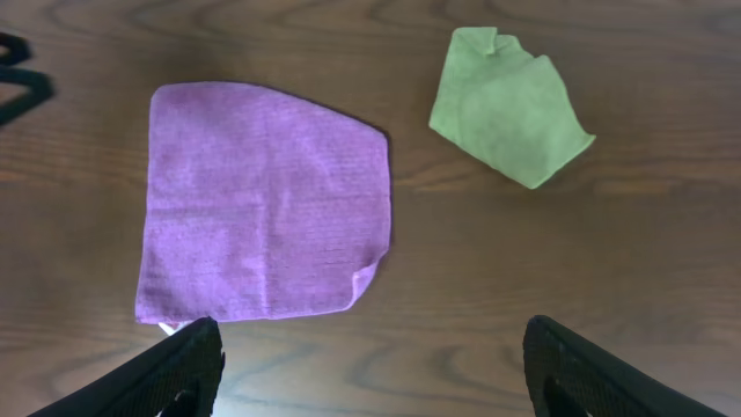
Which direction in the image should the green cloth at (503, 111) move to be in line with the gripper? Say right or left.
left
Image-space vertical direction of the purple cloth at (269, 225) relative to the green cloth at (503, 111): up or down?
down
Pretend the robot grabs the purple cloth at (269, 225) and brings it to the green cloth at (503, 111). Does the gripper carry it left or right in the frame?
right
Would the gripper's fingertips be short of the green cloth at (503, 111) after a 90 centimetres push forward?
no
